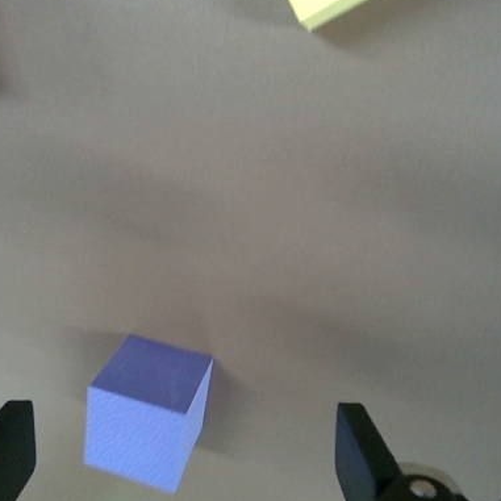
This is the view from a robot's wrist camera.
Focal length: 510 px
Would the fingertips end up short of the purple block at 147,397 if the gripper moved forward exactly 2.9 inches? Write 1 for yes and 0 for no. 1
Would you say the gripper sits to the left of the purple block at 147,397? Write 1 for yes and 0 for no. 0
